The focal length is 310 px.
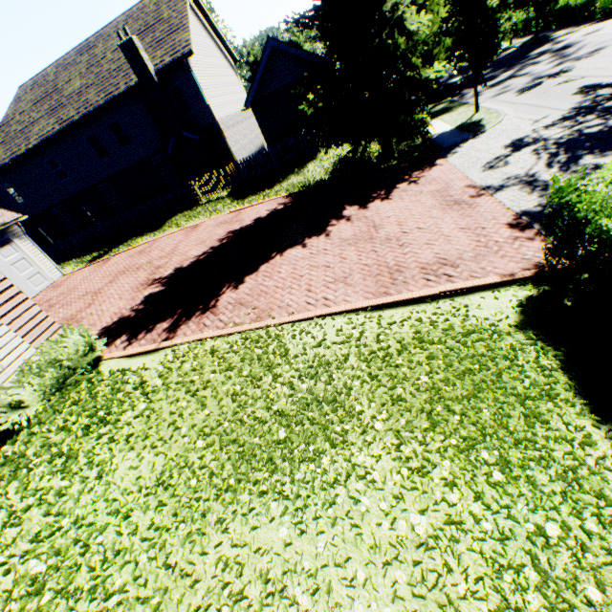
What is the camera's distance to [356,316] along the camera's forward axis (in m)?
6.23

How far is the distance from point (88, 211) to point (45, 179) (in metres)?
3.21

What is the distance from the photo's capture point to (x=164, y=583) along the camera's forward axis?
3.36 meters

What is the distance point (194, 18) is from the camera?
66.9 ft

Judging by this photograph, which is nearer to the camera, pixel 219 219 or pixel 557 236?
pixel 557 236

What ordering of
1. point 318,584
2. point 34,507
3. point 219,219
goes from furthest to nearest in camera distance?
point 219,219, point 34,507, point 318,584

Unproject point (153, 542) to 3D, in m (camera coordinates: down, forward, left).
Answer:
(2.88, 3.73, 1.86)

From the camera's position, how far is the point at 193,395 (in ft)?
18.3

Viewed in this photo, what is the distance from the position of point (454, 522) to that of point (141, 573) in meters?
3.49

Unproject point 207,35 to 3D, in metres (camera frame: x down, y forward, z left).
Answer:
(-19.17, 21.72, 7.02)

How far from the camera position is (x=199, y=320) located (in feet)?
25.5

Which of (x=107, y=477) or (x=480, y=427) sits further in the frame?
(x=107, y=477)

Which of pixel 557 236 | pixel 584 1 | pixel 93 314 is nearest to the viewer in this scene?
pixel 557 236

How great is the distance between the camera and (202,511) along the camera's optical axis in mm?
3910

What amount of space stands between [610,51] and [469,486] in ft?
76.3

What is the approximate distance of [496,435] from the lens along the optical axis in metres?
3.62

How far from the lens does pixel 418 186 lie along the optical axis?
431 inches

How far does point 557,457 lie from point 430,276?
3976 mm

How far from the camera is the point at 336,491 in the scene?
3.64 m

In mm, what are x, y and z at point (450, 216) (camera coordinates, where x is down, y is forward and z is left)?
(-2481, 8492, -4021)

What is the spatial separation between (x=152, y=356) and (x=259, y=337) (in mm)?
2749

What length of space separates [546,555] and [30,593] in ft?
17.8

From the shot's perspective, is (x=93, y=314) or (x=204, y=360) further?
(x=93, y=314)
